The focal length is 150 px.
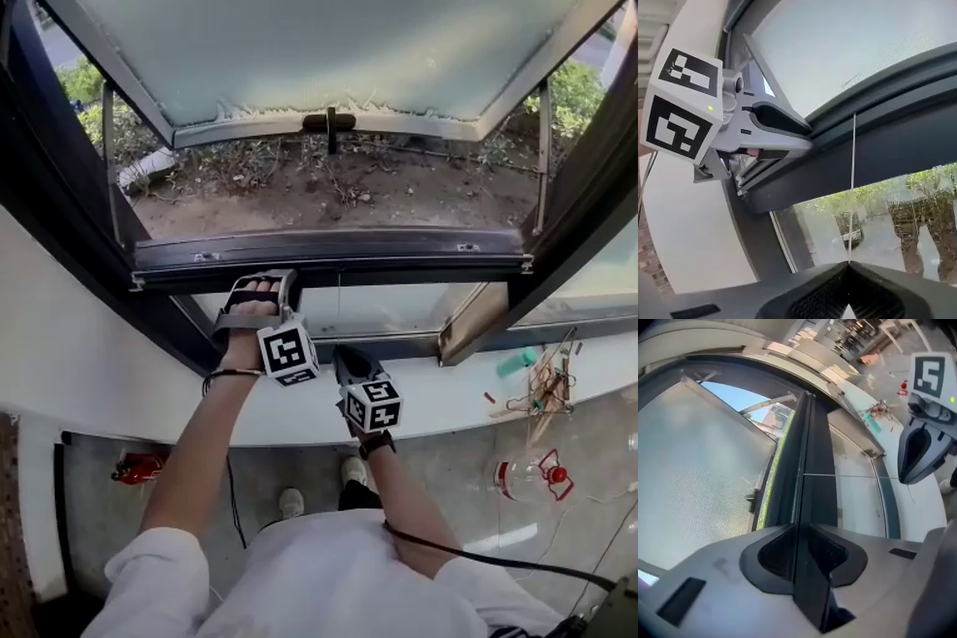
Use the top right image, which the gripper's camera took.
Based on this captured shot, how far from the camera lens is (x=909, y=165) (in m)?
0.137

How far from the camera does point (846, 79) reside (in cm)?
51.8

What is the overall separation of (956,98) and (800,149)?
7.60 inches

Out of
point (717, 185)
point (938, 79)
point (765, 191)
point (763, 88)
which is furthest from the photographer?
point (763, 88)

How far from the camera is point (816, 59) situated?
559mm

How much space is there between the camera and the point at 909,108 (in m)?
0.128

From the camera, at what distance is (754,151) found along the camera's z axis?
0.171 meters

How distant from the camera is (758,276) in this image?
406 millimetres

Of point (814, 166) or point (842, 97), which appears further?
point (814, 166)

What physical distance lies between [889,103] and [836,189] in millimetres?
142

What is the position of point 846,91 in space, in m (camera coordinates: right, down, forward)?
(0.060, -0.093, 0.185)

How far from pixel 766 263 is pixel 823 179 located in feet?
1.316

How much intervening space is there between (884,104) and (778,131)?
127mm

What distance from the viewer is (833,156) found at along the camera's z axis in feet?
0.706

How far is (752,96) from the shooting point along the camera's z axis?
0.196 meters

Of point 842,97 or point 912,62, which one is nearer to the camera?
point 912,62

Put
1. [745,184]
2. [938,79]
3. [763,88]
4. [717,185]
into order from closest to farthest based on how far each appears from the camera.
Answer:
[938,79]
[745,184]
[717,185]
[763,88]

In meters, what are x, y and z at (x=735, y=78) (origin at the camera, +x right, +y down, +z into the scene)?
(-0.072, -0.089, 0.163)

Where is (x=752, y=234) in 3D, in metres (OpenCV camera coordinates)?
(-0.160, 0.231, 0.455)

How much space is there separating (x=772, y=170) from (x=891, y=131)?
231mm

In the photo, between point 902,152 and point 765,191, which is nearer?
point 902,152

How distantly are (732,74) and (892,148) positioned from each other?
0.201 metres

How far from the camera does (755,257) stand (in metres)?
0.430
